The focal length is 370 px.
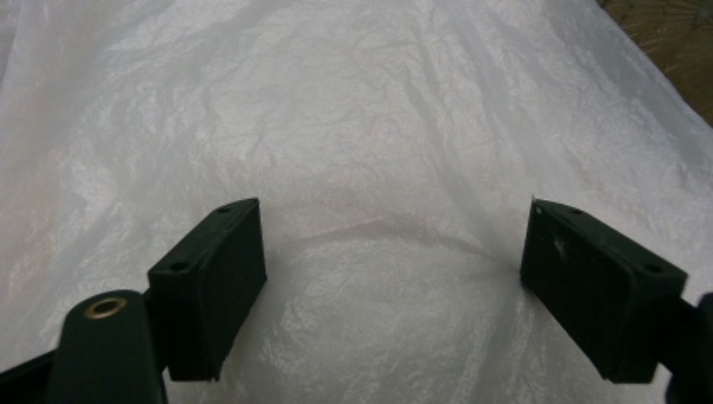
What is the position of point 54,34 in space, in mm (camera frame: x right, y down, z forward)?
(-134, -75, 161)

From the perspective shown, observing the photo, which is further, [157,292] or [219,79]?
[219,79]

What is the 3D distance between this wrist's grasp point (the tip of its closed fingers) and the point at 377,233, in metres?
0.010

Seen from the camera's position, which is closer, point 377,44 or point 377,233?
point 377,233

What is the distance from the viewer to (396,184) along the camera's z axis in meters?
0.129

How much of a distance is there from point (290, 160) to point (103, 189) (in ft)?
0.216

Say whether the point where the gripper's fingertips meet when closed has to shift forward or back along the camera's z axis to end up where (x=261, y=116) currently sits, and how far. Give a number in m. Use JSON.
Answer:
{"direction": "forward", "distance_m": 0.030}

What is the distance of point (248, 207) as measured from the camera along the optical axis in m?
0.092

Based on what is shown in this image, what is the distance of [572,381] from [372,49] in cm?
14.1

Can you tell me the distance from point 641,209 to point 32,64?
24.4 cm

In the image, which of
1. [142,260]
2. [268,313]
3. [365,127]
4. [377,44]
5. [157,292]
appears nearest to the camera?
[157,292]

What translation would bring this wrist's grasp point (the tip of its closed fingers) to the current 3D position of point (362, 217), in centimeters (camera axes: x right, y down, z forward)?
(-0.8, -0.2, 1.1)

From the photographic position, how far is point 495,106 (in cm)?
14.6

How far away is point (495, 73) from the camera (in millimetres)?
154

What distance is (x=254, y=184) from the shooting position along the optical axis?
0.424 ft

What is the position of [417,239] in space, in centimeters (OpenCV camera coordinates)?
(2.0, 1.2, 12.1)

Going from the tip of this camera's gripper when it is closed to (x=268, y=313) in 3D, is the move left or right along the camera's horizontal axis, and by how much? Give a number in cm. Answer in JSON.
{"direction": "left", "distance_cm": 3.3}

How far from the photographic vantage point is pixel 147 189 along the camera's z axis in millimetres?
128

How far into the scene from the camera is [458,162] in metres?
0.133

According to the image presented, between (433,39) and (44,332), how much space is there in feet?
0.575

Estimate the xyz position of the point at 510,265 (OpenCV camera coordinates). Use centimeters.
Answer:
(4.8, 1.9, 11.3)

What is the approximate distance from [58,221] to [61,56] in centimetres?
8.1

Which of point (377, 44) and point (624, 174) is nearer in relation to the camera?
point (624, 174)

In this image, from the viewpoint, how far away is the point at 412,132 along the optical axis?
13.9cm

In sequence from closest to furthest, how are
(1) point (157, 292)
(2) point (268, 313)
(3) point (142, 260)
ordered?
(1) point (157, 292), (2) point (268, 313), (3) point (142, 260)

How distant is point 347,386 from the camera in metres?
0.100

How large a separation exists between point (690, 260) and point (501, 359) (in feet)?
0.193
